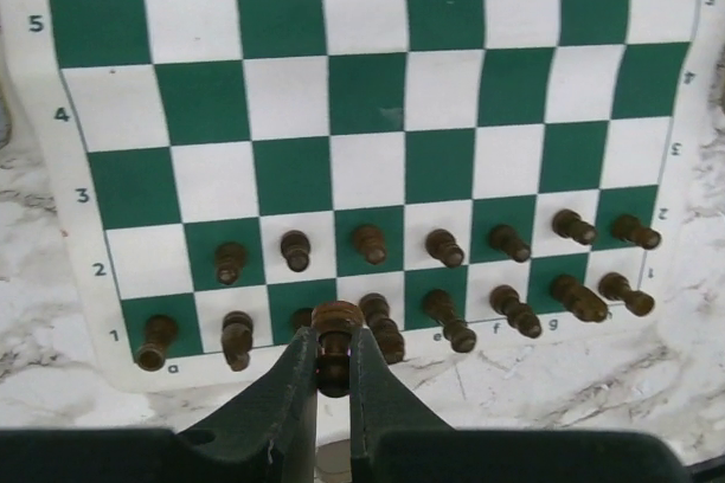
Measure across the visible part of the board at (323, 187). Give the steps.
Actual span ≈ 33.0 cm
Edges: (53, 187), (685, 187)
Span in pixels = 685 − 53 = 632 px
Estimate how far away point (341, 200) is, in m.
0.259
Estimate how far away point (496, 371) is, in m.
0.319
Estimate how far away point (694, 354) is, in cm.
34.4
